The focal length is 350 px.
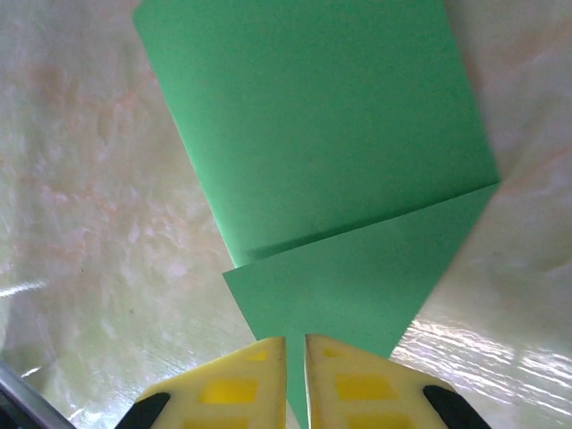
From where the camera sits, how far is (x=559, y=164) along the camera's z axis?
0.094m

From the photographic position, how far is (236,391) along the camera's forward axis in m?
0.071

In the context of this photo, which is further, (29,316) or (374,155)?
(29,316)

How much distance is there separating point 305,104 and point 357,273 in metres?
0.061

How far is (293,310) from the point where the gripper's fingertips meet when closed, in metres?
0.040

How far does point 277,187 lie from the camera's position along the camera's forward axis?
0.128 meters

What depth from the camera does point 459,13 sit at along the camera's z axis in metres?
0.101

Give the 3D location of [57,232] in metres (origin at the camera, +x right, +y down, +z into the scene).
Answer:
(-0.170, 0.013, 0.253)

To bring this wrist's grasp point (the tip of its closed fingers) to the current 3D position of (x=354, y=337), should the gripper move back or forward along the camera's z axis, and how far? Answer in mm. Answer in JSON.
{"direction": "forward", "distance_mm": 36}

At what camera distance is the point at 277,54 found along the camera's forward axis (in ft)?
0.383

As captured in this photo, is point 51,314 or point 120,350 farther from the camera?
point 51,314

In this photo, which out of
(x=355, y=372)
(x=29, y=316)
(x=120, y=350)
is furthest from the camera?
(x=29, y=316)

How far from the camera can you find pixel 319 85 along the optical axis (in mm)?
115

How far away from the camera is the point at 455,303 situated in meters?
0.113

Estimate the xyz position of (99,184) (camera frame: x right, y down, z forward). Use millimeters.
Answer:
(-117, -19, 214)

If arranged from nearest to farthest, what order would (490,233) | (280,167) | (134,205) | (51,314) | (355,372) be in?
(355,372), (490,233), (280,167), (134,205), (51,314)

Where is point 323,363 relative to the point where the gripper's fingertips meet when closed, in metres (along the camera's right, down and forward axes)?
(0.006, -0.005, -0.019)

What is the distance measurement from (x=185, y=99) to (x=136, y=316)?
14.5 cm

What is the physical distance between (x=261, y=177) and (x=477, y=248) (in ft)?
0.250

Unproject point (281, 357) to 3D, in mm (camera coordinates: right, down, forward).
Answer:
(-2, 32, 78)

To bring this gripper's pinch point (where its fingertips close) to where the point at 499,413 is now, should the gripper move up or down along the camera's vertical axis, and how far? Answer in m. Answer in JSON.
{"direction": "down", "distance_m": 0.027}

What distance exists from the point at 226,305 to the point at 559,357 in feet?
0.424

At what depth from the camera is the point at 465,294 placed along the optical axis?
111 millimetres

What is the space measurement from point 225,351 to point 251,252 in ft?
0.222

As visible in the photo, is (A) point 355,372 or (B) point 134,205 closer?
(A) point 355,372

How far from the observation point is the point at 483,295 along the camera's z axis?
0.108 meters

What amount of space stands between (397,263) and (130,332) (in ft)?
0.594
